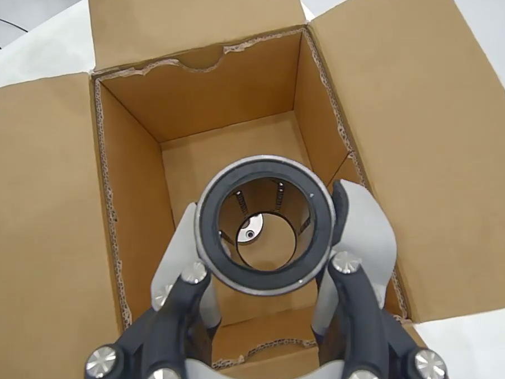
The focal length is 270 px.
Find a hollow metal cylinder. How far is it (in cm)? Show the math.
Location: (260, 185)
Endpoints: (254, 294), (274, 156)
Apparent size = √((274 - 254)² + (294 - 156)²) = 139 px
True size ≈ 4.9 cm
Depth = focal length · true size / apparent size = 270 · 4.9 / 139 = 9.5 cm
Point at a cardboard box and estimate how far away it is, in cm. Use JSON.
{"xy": [81, 172], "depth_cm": 24.3}
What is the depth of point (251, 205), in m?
0.13
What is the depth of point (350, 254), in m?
0.09
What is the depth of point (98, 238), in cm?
23.1
